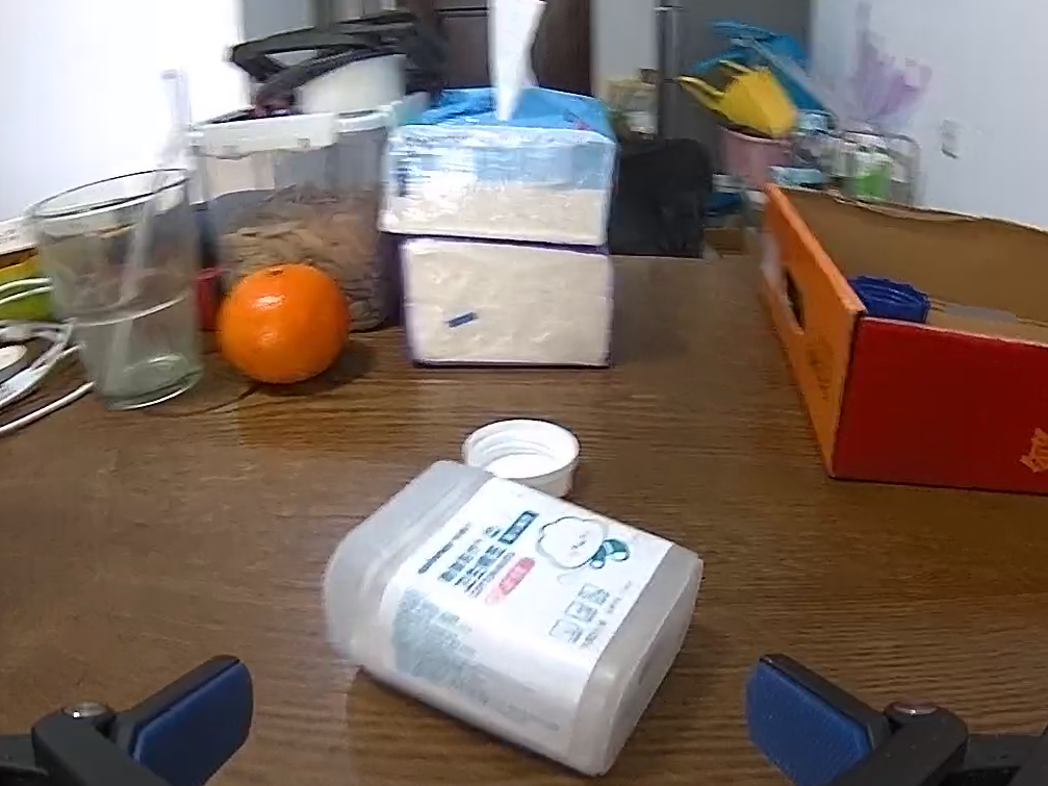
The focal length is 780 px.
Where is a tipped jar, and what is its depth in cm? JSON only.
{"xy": [512, 615], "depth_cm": 17.7}
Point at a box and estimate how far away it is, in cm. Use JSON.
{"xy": [1027, 402], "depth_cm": 25.4}
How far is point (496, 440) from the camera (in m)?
0.294
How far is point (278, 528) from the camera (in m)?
0.276
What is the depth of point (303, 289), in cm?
35.3
